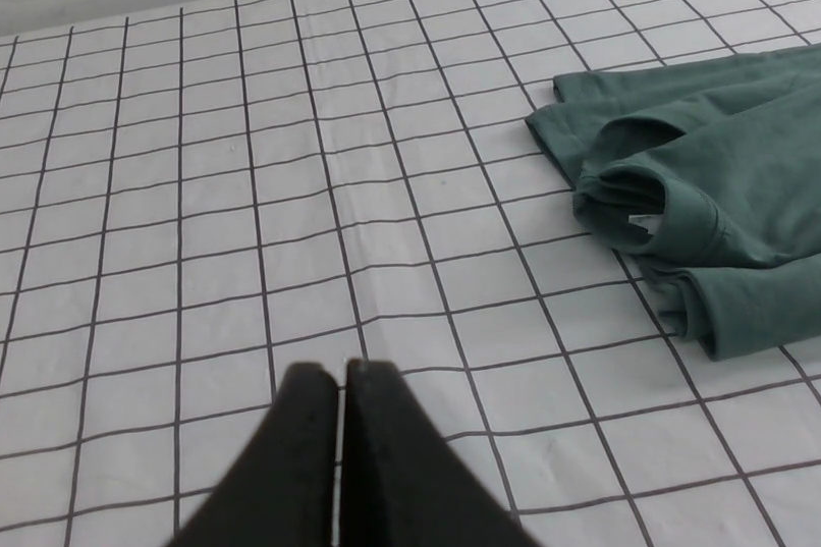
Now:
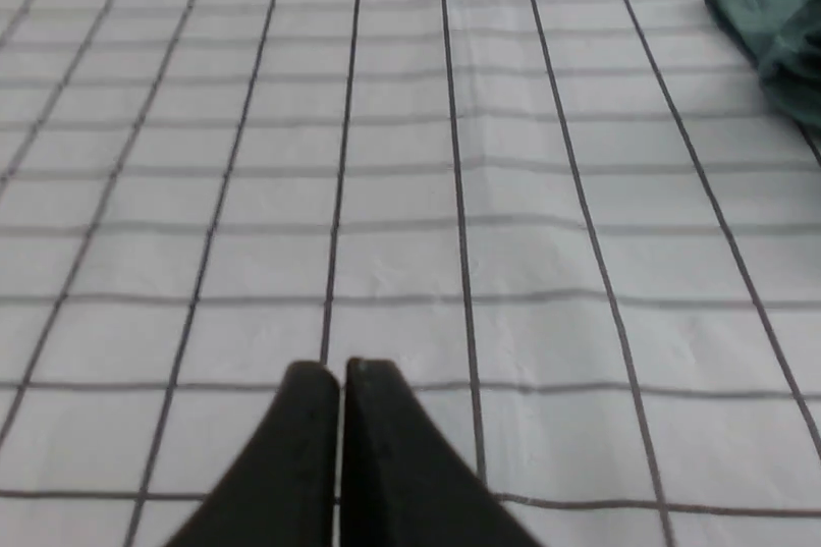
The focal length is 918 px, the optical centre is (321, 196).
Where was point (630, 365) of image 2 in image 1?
[509, 492]
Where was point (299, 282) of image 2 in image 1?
hidden
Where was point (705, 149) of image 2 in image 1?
[542, 277]
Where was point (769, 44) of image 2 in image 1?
[579, 169]
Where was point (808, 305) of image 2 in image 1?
[630, 413]
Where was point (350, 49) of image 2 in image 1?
[255, 219]
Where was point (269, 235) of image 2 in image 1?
[221, 420]
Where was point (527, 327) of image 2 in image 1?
hidden
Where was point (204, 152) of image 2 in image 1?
[152, 345]
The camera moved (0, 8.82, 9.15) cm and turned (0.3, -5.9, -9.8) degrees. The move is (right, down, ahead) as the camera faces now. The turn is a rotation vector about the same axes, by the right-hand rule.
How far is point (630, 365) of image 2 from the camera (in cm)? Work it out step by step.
Match in image 1: (509, 492)
Lens distortion: small
With the camera's turn undone = (509, 492) rotated by (-0.3, 5.9, 9.8) degrees = (554, 541)
Parallax in y = 541 - 365 = 176 px
Pixels from centre = 541 - 196 = 345 px
Depth = (focal length * move down - pixels from centre * move ahead) / parallax = (918 * 8.82 - 345 * 9.15) / 176 = (8096.76 - 3156.75) / 176 = 4940.01 / 176 = 28.1 cm
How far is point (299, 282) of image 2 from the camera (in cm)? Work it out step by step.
Match in image 1: hidden, so can't triangulate
Depth ≈ 32.8 cm
